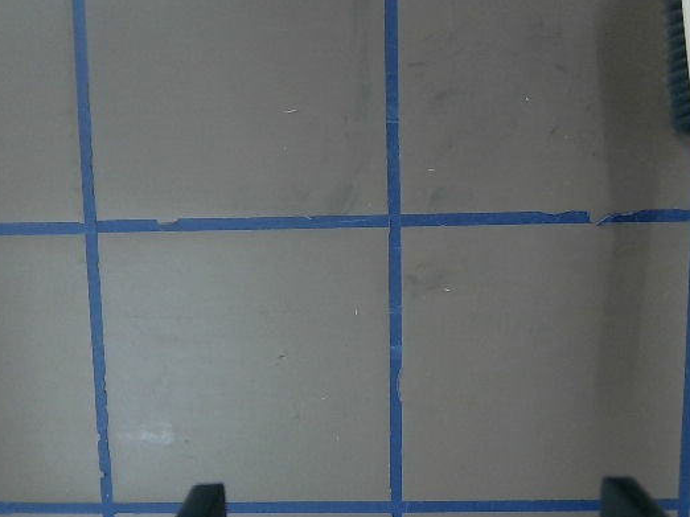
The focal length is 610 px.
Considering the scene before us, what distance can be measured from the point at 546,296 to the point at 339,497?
239 millimetres

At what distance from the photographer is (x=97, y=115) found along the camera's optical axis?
0.492 meters

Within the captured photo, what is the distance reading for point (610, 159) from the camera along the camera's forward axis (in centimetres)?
47.3

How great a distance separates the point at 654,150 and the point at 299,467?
0.382 metres

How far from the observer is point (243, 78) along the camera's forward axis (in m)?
0.484

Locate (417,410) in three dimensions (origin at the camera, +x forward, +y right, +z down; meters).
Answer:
(0.499, 0.059, 0.125)

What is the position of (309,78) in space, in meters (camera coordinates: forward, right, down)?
(0.481, -0.027, -0.139)

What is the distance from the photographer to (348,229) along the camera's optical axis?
48.9 cm

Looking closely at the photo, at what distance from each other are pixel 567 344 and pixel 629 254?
0.282 feet

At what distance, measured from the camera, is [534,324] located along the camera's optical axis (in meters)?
0.487

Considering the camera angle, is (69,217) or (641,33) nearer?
(641,33)

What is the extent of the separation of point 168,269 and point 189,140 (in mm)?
104

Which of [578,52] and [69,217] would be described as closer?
[578,52]

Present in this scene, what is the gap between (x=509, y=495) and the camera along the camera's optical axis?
0.501m

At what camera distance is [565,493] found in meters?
0.498

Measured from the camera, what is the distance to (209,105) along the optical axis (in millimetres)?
487

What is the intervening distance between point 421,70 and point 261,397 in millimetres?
290

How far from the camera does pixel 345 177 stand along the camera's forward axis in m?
0.486

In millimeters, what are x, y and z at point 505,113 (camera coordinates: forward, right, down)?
(475, 124, -113)

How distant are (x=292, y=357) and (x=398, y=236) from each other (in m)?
0.131
